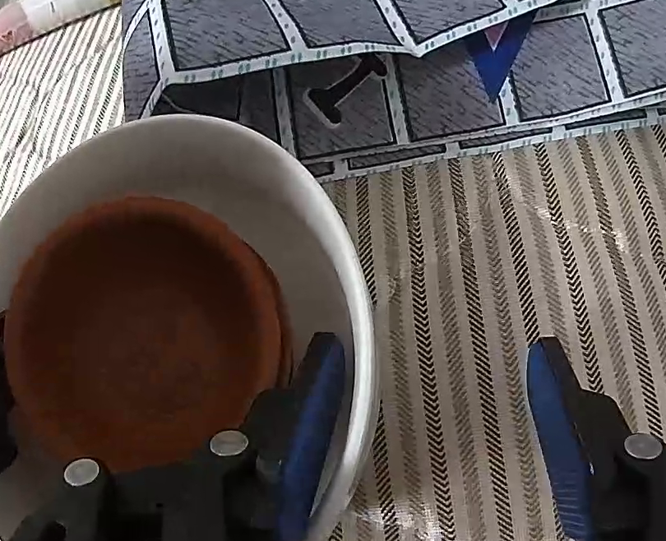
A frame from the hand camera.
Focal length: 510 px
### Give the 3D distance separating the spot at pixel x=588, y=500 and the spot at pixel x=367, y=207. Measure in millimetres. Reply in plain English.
It comes to 123 mm.

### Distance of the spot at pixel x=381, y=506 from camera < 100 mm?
no

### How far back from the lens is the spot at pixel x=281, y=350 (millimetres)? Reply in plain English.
I'd estimate 128 mm.

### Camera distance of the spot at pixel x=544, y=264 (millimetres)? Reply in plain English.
It's roughly 148 mm from the lens.

